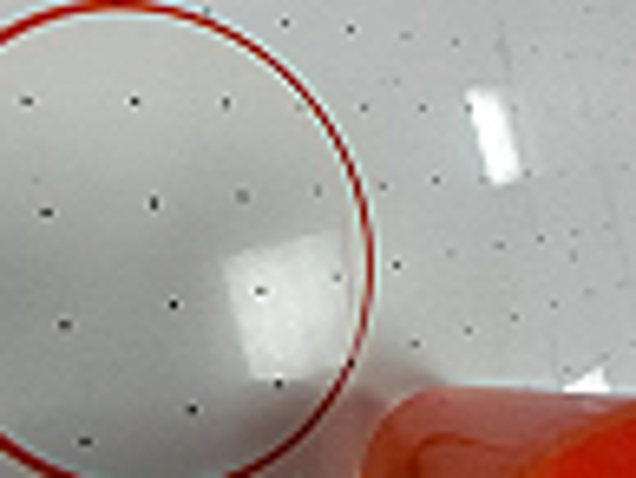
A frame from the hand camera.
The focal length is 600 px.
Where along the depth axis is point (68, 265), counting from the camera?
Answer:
14.3 centimetres
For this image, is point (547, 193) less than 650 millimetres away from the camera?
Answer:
yes
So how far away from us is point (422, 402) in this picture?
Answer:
16.1 centimetres
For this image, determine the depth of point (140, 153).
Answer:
15.8 centimetres
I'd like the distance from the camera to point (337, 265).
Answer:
19.0 centimetres
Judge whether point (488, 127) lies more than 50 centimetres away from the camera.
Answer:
no
